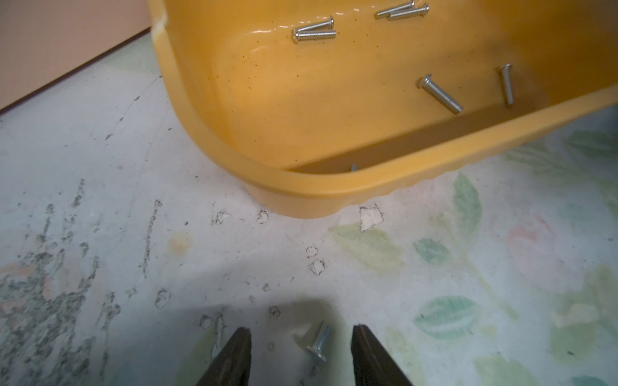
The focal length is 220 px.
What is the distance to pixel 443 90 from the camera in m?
0.150

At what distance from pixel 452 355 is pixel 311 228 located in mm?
93

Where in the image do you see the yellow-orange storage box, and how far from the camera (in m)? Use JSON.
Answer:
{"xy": [301, 186], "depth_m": 0.060}

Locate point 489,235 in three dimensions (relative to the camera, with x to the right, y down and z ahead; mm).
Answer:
(111, 17, 129)

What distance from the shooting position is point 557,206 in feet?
0.450

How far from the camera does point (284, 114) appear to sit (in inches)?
5.58

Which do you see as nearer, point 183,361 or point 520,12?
point 183,361

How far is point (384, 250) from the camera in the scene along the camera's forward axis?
0.123 meters

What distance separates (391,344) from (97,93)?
0.230 metres

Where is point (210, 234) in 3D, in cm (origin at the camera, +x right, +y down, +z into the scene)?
(-5.2, 1.5, 12.2)

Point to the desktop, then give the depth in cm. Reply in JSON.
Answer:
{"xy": [100, 200], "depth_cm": 12.4}

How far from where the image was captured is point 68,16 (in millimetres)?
126

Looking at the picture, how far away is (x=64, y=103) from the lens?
0.462ft

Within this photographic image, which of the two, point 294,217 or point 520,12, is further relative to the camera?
point 520,12

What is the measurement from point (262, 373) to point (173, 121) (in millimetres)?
147

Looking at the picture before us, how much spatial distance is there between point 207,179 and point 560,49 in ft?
0.793

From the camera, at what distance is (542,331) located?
0.115 meters

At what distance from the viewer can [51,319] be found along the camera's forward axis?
104 millimetres
